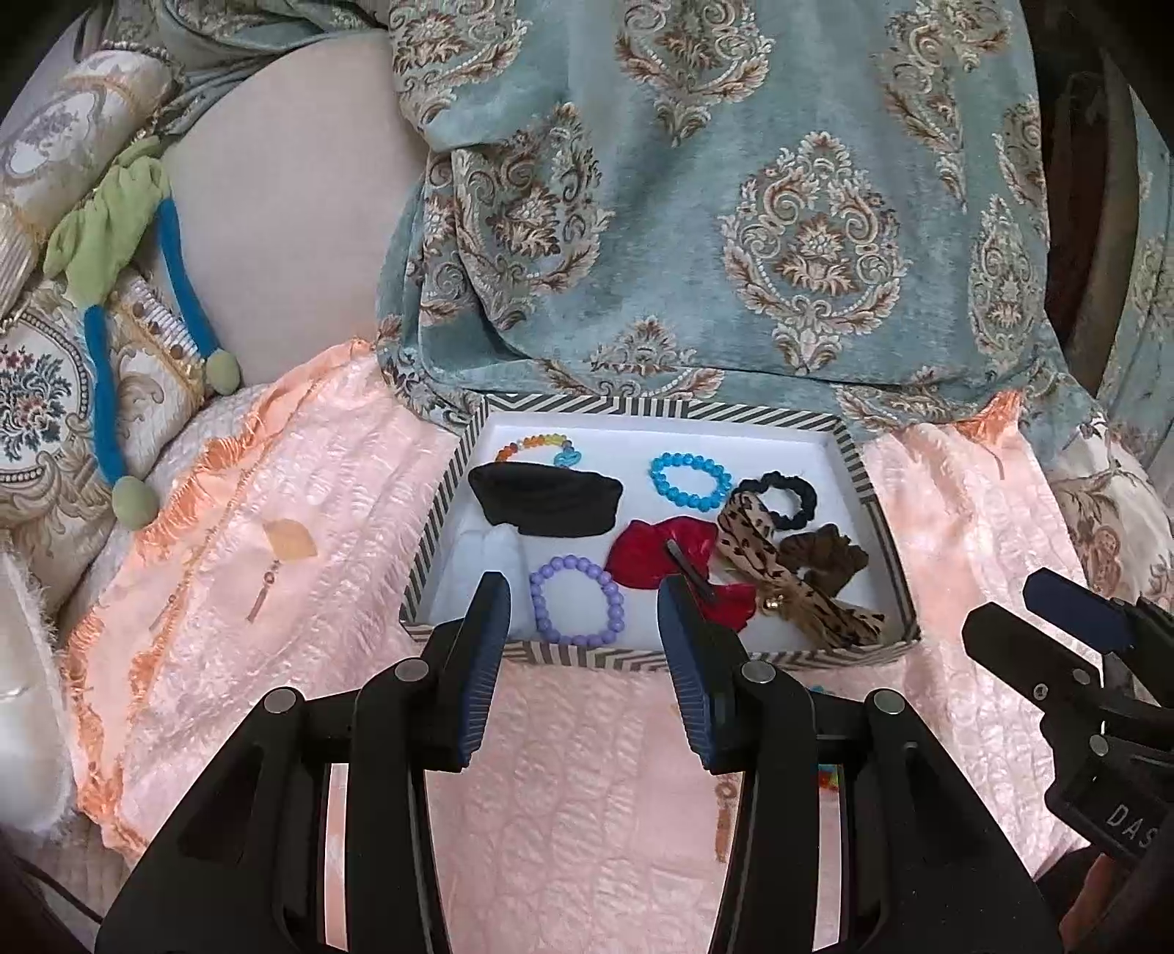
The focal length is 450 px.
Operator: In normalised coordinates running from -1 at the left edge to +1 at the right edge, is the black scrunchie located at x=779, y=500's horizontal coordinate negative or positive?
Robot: positive
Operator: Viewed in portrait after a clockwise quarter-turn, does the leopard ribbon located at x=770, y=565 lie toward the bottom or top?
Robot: bottom
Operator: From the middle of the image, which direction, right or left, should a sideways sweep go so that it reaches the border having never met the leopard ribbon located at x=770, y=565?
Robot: left
